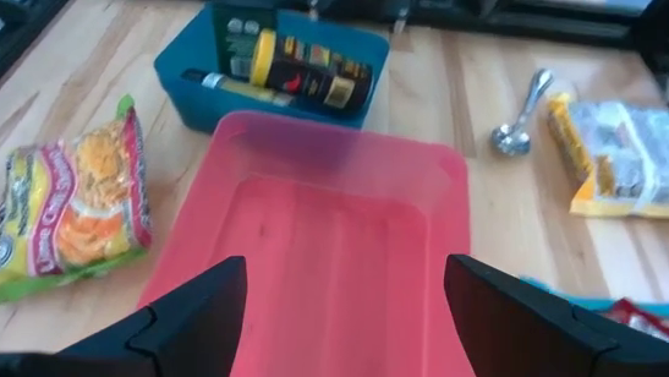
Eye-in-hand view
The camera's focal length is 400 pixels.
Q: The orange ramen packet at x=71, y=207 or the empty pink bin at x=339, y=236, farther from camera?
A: empty pink bin
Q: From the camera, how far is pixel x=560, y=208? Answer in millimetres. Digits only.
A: 364
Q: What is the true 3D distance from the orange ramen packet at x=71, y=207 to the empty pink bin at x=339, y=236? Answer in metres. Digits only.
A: 0.197
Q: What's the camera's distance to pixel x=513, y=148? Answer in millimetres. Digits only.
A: 392
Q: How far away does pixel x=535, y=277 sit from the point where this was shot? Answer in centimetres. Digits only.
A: 32.0
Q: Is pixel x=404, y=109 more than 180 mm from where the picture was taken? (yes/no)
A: yes
